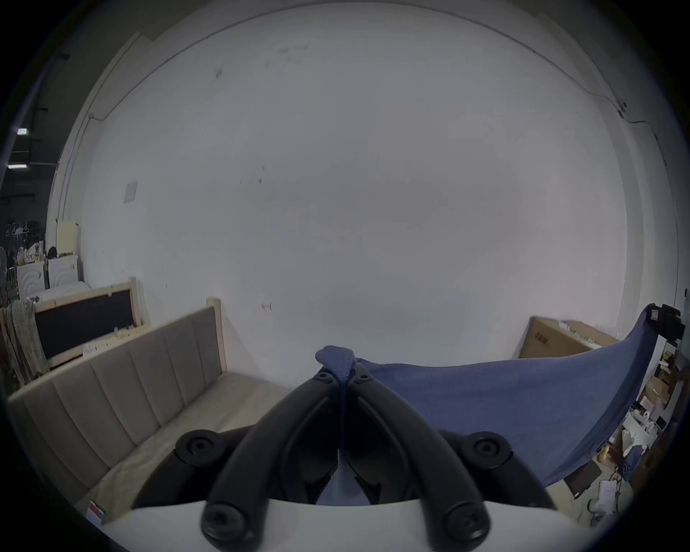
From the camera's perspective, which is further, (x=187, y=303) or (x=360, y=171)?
(x=187, y=303)

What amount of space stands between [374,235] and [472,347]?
25.99 inches

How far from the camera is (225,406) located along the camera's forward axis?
63.7 cm

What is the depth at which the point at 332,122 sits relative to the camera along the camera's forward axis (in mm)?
700

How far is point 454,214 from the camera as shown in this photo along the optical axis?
70.6 cm

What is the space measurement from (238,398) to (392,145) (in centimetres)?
124.2

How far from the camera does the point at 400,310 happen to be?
78.0 cm

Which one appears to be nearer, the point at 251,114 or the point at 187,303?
the point at 251,114

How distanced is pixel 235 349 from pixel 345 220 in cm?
81.1

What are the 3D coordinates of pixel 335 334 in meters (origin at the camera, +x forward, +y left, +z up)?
(0.821, 0.042, -0.236)

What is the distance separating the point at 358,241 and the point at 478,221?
0.499 metres

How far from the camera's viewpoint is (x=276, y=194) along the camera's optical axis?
768mm

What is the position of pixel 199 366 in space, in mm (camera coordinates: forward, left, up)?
(686, 634, -389)

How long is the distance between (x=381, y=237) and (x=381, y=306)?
0.268m

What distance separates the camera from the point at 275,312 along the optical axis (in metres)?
0.838

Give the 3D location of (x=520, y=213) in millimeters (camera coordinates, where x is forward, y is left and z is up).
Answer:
(658, -780, 283)

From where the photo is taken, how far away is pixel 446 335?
773 millimetres

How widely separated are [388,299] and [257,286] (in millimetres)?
554

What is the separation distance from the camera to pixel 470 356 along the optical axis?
2.539 ft

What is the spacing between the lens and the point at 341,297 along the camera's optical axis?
797mm

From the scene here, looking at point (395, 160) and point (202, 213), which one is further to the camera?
point (202, 213)
